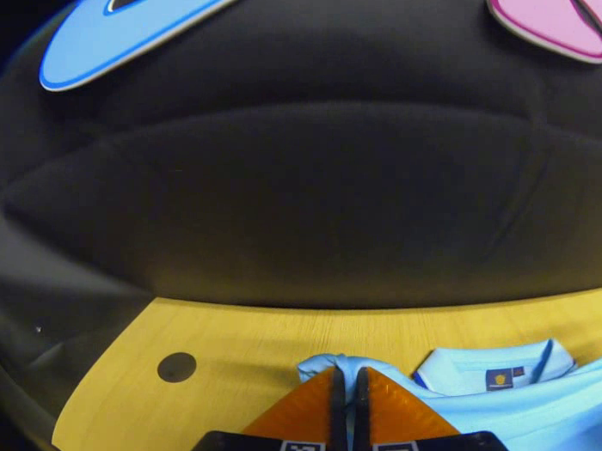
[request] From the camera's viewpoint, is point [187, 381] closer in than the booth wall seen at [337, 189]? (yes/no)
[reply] No
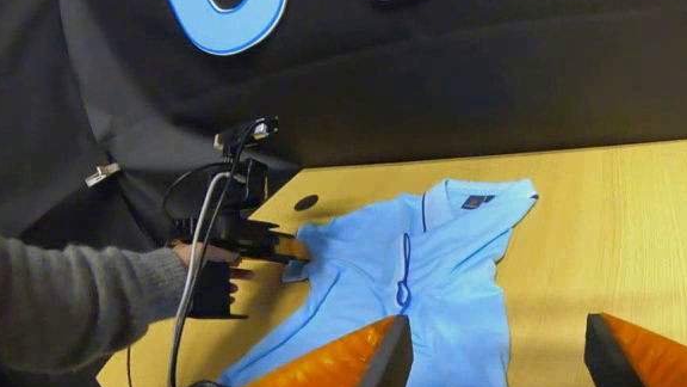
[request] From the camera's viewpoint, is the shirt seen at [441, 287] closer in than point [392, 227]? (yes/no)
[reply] Yes
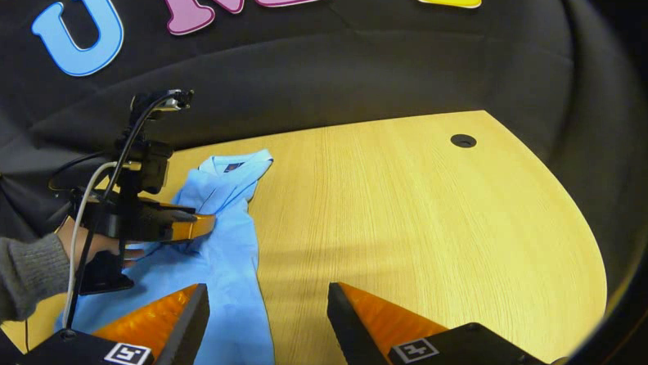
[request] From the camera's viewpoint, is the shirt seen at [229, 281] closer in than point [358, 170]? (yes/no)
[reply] Yes
